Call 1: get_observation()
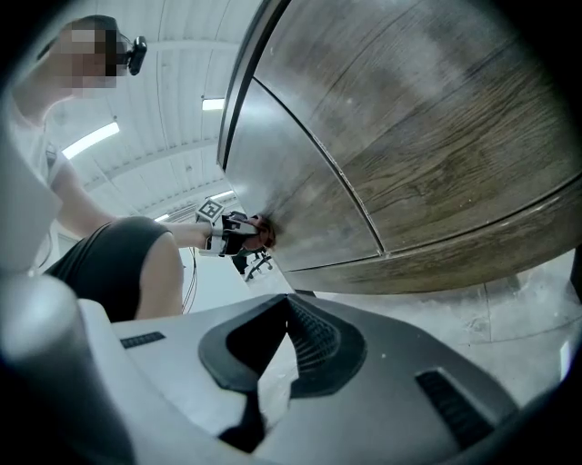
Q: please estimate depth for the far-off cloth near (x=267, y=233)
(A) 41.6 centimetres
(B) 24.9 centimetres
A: A
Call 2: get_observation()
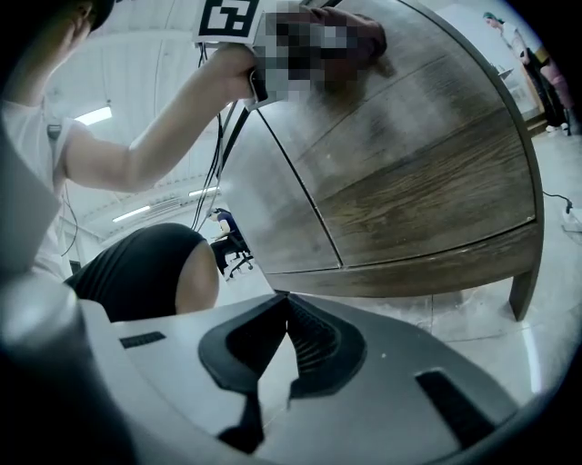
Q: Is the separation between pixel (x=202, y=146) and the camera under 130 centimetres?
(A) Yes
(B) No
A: B
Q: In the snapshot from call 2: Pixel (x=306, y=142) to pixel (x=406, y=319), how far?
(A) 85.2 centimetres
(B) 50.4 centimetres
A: B
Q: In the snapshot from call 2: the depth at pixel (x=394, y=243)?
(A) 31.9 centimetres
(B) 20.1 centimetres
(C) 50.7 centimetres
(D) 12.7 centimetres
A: B
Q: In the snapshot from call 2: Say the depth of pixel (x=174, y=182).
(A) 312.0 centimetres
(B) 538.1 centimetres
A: A
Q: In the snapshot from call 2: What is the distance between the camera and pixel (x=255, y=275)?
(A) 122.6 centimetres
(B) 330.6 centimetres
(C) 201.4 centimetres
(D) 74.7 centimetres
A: C
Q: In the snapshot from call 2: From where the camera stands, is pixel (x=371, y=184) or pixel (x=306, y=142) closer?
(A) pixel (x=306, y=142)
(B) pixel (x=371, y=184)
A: B
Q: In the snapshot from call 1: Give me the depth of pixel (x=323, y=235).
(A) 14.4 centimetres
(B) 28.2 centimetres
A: B
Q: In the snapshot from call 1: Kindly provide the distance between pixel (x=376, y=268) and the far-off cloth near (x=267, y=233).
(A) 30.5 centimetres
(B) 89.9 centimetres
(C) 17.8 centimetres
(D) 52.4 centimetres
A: A
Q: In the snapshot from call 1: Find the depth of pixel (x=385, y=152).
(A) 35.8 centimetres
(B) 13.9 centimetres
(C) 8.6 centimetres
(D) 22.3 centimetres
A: B
